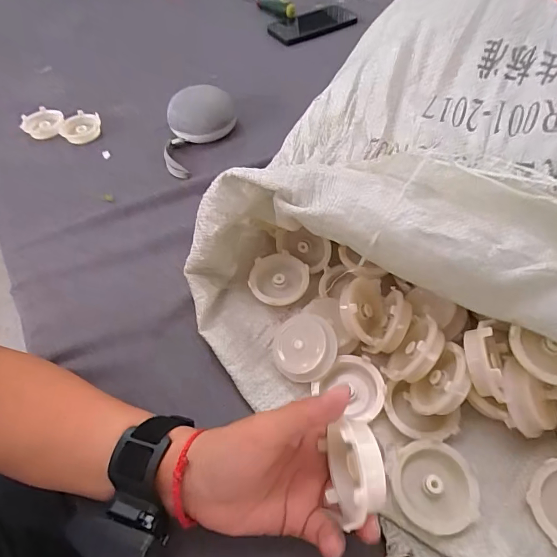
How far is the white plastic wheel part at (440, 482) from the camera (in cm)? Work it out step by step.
Edge pixels: (436, 442), (436, 535)
Physical size ≈ 6.6 cm
Size in pixels = 535 − 442 = 93 px
Focal length ≈ 390 px
Depth = focal length × physical size / size in pixels = 390 × 6.6 / 93 = 27.7 cm
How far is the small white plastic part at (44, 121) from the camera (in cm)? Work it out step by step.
Edge pixels: (20, 123), (62, 123)
Physical size ≈ 6.4 cm
Size in pixels = 62 − 20 = 42 px
Depth = focal length × physical size / size in pixels = 390 × 6.4 / 42 = 59.4 cm
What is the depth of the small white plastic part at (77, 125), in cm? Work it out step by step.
Edge pixels: (59, 127), (101, 127)
Physical size ≈ 6.2 cm
Size in pixels = 101 − 59 = 42 px
Depth = focal length × physical size / size in pixels = 390 × 6.2 / 42 = 57.6 cm
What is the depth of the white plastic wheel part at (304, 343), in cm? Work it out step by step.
Edge pixels: (304, 312), (304, 383)
Physical size ≈ 6.0 cm
Size in pixels = 383 − 312 = 71 px
Depth = focal length × physical size / size in pixels = 390 × 6.0 / 71 = 33.0 cm
